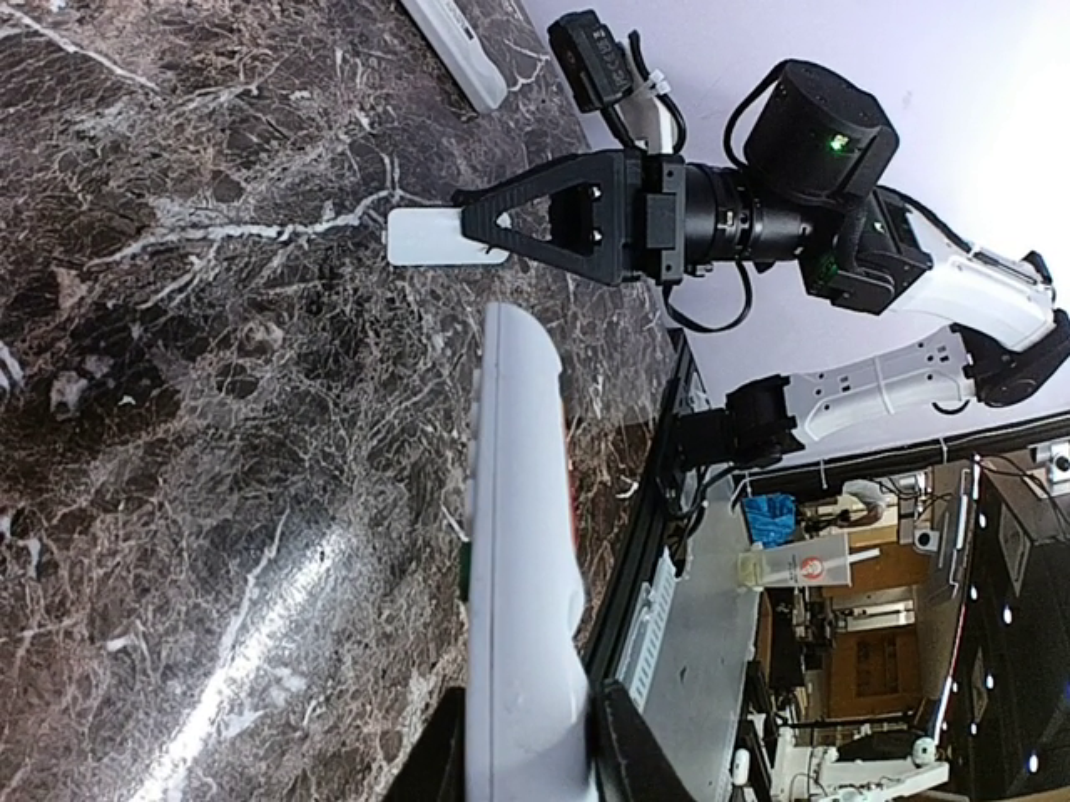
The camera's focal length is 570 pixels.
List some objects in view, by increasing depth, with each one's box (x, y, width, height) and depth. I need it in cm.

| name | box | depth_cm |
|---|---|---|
| white plastic device | [465, 304, 132, 498] | 7.4 |
| white plastic device | [401, 0, 107, 114] | 35.1 |
| white plastic device | [731, 749, 20, 38] | 69.8 |
| white plastic device | [913, 528, 30, 27] | 82.6 |
| white plastic device | [771, 727, 179, 75] | 82.8 |

